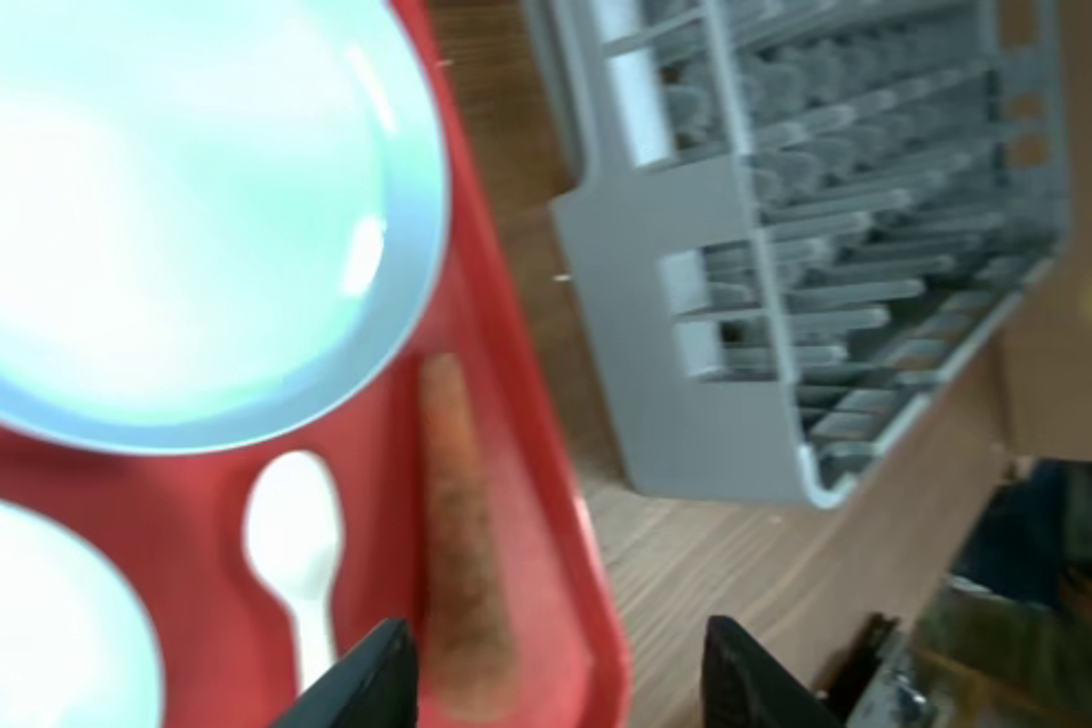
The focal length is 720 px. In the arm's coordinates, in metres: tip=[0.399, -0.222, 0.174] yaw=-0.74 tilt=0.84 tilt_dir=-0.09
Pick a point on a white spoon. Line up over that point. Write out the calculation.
White spoon: pixel (292, 539)
Where the gripper would land: (190, 503)
Offset right in the image ≈ 0.031 m
Offset up in the image ≈ -0.014 m
Image right, in the arm's axes = (cos(yaw), sin(yaw)) = (cos(-0.74), sin(-0.74)) = (0.738, -0.674)
Image up, in the arm's axes = (-sin(yaw), cos(yaw)) = (0.674, 0.738)
Move = offset right · image right + offset up · image up = 0.031 · (0.738, -0.674) + (-0.014) · (0.674, 0.738) = (0.013, -0.031) m
New position = tip + move = (0.399, -0.222) + (0.013, -0.031) = (0.412, -0.253) m
Length of the move = √(0.013² + (-0.031)²) = 0.034 m
Lined up already (within 0.02 m)? 0.034 ≥ 0.02, so no
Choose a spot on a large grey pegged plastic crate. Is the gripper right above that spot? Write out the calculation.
Large grey pegged plastic crate: pixel (812, 219)
Where the gripper would land: (190, 503)
Offset right in the image ≈ 0.332 m
Offset up in the image ≈ 0.147 m
Image right, in the arm's axes = (cos(yaw), sin(yaw)) = (cos(-0.74), sin(-0.74)) = (0.738, -0.674)
Image up, in the arm's axes = (-sin(yaw), cos(yaw)) = (0.674, 0.738)
Move = offset right · image right + offset up · image up = 0.332 · (0.738, -0.674) + 0.147 · (0.674, 0.738) = (0.344, -0.115) m
New position = tip + move = (0.399, -0.222) + (0.344, -0.115) = (0.743, -0.337) m
Length of the move = √(0.344² + (-0.115)²) = 0.363 m
Lined up (within 0.02 m)? 0.363 ≥ 0.02, so no
